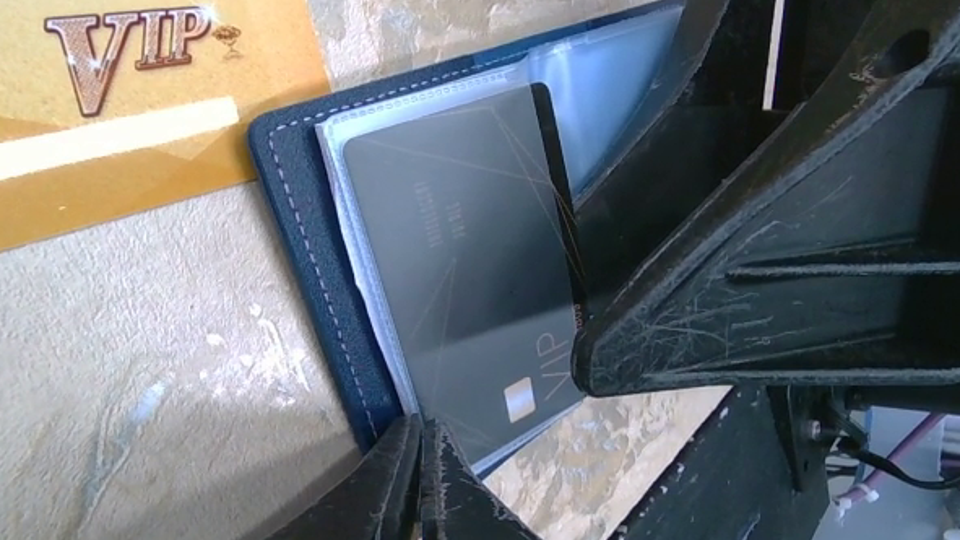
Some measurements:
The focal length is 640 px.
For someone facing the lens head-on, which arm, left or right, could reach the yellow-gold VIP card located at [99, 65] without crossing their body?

right

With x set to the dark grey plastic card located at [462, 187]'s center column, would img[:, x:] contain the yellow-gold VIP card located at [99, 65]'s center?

no

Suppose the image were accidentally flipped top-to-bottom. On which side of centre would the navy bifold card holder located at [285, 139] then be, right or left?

left

